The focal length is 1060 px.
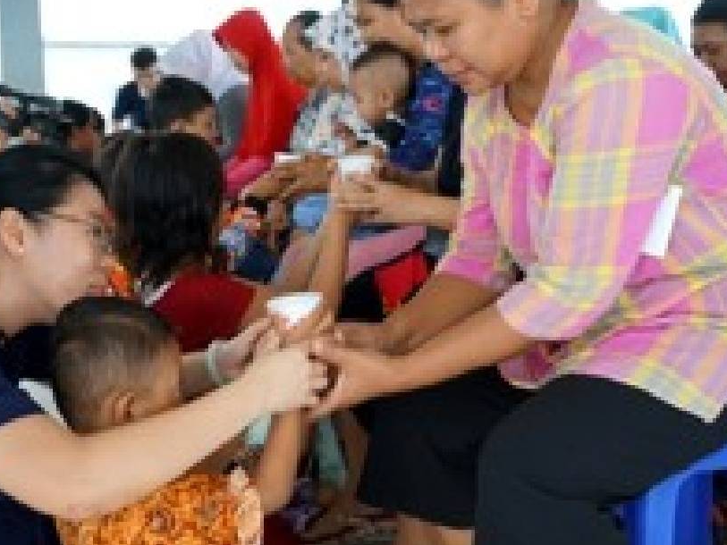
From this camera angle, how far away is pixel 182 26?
27.6 feet

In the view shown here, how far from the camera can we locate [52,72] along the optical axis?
812 centimetres

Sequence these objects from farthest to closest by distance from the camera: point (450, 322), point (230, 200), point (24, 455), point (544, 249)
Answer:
point (230, 200)
point (450, 322)
point (544, 249)
point (24, 455)

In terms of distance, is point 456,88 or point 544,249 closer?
point 544,249

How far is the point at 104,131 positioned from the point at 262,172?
69.3 inches

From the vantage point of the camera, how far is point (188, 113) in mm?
3129

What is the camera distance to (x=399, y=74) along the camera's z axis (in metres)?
2.61

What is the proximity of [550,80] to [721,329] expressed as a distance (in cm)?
38

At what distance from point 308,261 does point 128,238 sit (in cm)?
36

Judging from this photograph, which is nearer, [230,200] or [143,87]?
[230,200]

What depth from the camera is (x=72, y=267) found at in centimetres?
135

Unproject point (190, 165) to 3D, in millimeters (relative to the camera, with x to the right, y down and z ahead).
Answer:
(-315, -195, 1927)

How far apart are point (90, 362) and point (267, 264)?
4.54ft

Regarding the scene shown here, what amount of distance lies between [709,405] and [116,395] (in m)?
0.74

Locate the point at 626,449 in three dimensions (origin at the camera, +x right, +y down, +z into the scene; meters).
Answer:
(0.31, 0.21, 1.28)

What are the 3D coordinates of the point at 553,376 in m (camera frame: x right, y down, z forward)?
(0.25, 0.14, 1.40)

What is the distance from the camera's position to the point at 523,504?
4.24 feet

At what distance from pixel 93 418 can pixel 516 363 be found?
2.11 feet

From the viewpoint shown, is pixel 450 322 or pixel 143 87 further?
pixel 143 87

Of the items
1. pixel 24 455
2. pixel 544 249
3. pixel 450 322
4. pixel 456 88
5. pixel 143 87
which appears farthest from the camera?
pixel 143 87

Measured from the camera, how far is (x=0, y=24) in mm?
7600

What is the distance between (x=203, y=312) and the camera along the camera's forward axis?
73.8 inches

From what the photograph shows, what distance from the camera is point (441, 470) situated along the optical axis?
161cm
